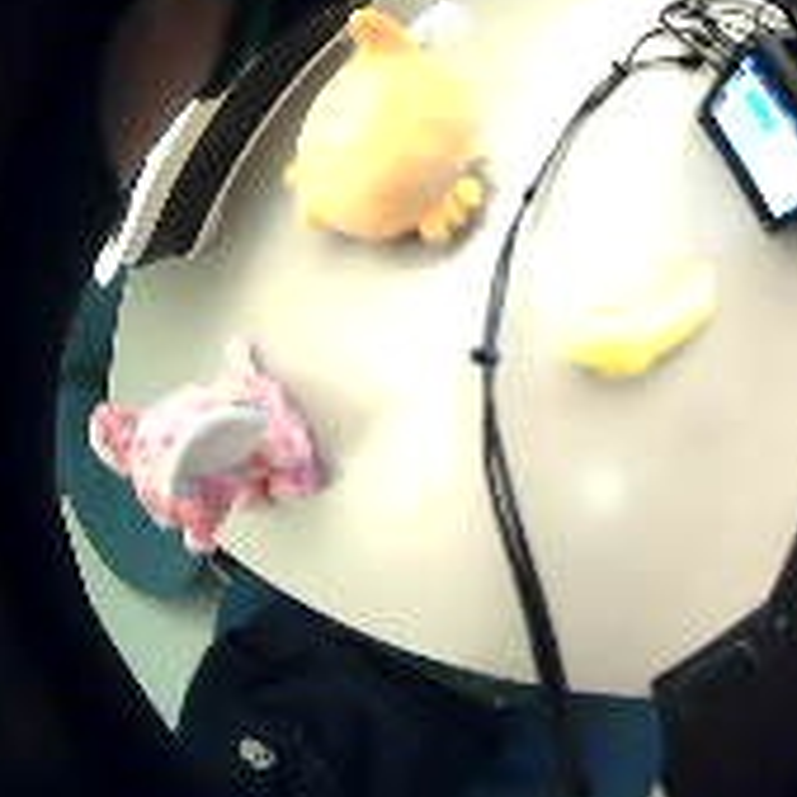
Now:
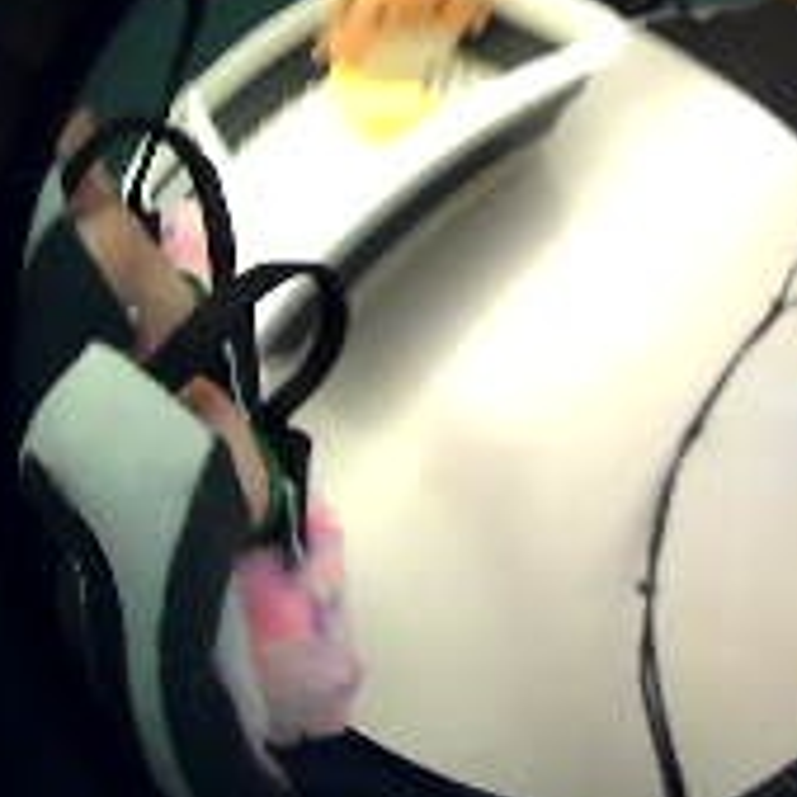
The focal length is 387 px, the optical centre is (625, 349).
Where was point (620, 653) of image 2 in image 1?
[474, 444]
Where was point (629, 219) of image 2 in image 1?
[462, 37]
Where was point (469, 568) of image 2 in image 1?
[326, 365]
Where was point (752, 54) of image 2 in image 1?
out of view
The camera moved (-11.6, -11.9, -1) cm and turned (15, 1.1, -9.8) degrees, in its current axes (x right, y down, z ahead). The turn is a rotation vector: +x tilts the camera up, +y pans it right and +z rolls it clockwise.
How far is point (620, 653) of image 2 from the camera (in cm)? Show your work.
In image 1: (474, 444)
Lens distortion: too large to triangulate
Estimated depth ~ 22.6 cm
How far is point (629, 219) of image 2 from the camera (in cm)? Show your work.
In image 1: (462, 37)
Lens distortion: too large to triangulate
Estimated depth ~ 33.5 cm
